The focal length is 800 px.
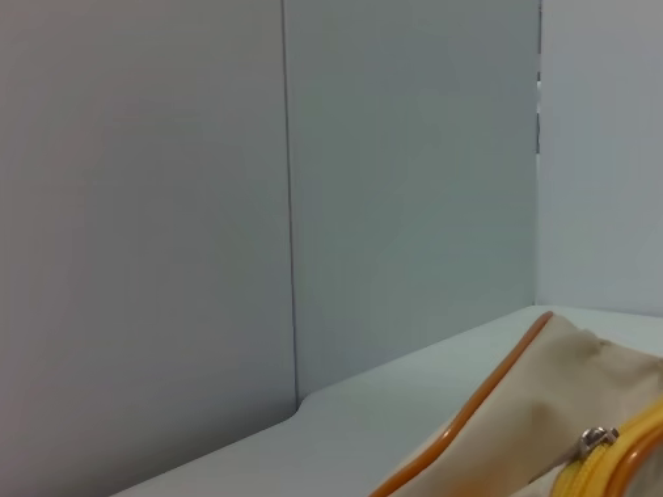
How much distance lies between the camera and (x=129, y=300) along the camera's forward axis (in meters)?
0.491

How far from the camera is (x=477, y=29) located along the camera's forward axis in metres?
0.808

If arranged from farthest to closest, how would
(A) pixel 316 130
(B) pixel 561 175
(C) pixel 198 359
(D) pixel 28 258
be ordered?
(B) pixel 561 175 → (A) pixel 316 130 → (C) pixel 198 359 → (D) pixel 28 258

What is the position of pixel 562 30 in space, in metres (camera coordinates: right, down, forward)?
(0.261, -0.246, 0.897)

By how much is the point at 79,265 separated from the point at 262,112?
0.180 m

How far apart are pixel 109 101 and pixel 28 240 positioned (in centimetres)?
9.5

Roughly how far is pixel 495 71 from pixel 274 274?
0.391 meters

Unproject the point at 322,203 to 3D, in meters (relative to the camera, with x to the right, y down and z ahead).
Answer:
(-0.007, -0.035, 0.632)

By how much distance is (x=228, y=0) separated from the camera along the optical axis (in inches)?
21.35

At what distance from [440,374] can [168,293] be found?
275mm

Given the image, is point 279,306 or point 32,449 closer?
point 32,449

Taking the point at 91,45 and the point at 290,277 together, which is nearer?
the point at 91,45

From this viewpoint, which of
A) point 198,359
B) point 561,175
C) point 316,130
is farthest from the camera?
point 561,175

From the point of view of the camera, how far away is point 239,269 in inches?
22.13

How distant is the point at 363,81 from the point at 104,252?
11.24 inches

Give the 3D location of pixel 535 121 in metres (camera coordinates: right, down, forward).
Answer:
(0.237, -0.148, 0.923)

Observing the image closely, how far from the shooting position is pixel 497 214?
865 millimetres

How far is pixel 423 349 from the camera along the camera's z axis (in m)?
0.760

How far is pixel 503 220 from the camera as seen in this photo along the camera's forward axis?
87.9cm

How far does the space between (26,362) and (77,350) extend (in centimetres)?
3.1

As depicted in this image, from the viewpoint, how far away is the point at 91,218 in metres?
0.468

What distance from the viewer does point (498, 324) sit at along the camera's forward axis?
2.805 feet
